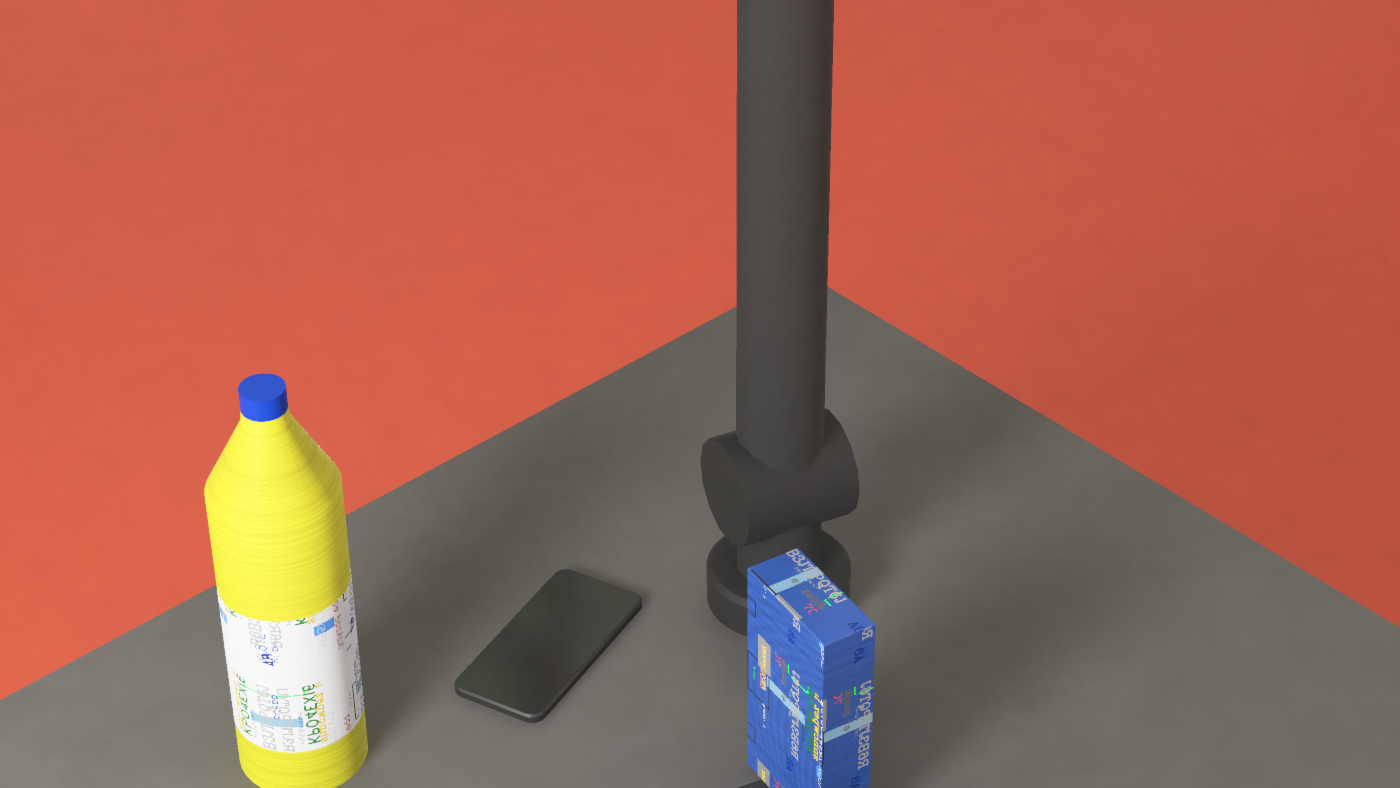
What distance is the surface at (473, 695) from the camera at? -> 2.16 m
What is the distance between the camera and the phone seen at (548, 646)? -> 2.20 m
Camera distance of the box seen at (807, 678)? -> 1.98 m
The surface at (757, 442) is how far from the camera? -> 2.13 m
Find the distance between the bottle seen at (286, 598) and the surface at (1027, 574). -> 0.58 m
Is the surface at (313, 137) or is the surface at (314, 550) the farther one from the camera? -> The surface at (313, 137)
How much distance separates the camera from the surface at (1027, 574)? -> 2.27 m
